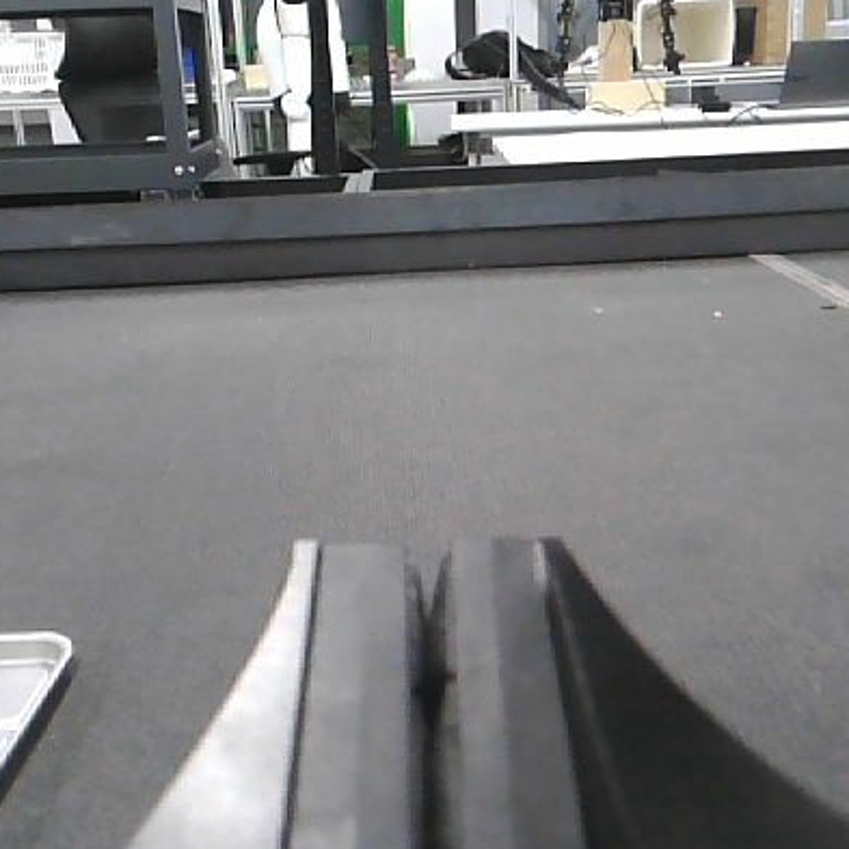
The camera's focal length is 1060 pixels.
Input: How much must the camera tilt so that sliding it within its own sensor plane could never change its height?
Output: approx. 68°
